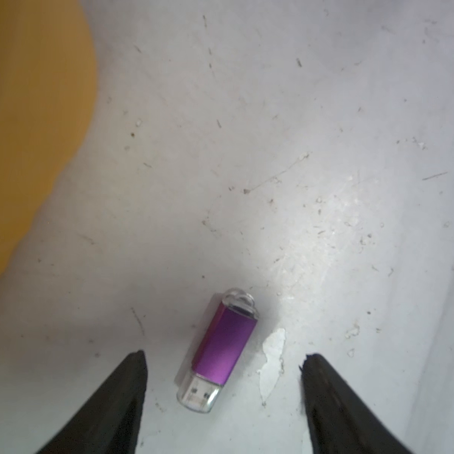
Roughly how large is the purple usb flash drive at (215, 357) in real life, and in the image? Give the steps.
Real span ≈ 5.8 cm
Edges: (190, 409), (247, 294)
Apparent span = √((247 − 190)² + (409 − 294)²) = 128 px
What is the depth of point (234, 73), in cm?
9.7
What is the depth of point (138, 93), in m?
0.10
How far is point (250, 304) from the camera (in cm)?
11.1
